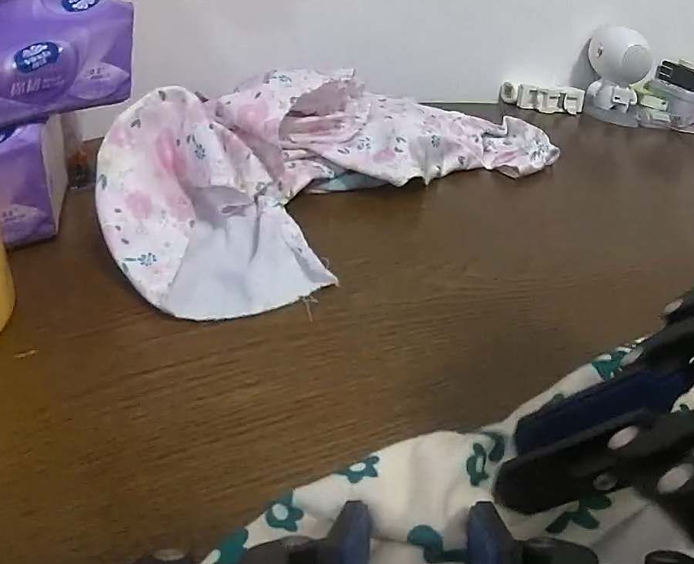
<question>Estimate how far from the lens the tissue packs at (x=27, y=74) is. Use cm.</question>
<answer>27.6 cm.</answer>
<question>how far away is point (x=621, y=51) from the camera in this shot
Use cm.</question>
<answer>63.0 cm.</answer>
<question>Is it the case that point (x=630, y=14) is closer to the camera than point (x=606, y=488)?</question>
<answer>No.</answer>
